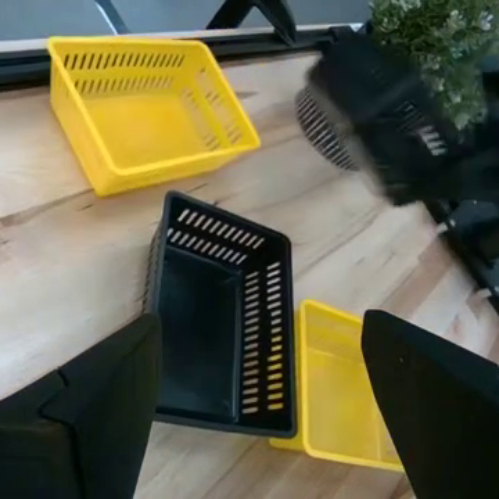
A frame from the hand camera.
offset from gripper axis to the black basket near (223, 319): left 8 mm / down 120 mm
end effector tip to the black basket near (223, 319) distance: 259 mm
